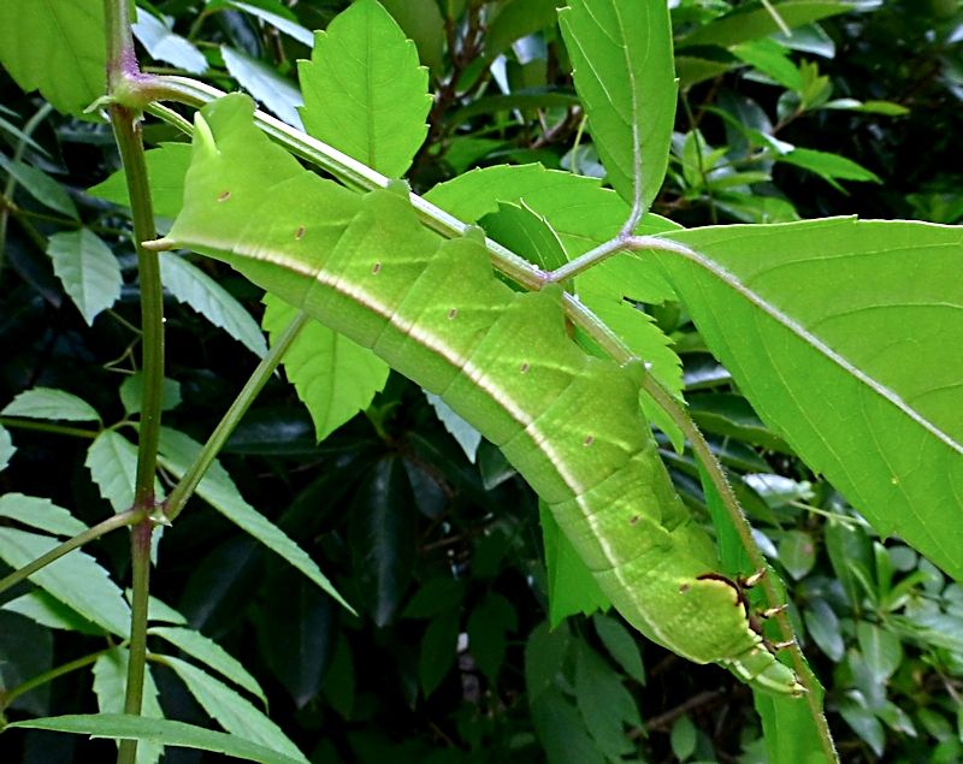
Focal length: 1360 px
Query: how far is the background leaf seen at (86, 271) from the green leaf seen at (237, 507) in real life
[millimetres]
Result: 50
